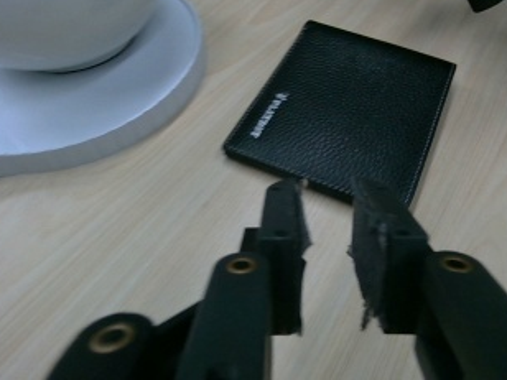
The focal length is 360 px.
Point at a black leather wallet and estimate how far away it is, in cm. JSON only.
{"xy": [334, 127], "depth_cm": 18.9}
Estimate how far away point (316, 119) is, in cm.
19.2
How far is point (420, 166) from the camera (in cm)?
18.1
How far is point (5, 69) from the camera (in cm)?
20.3
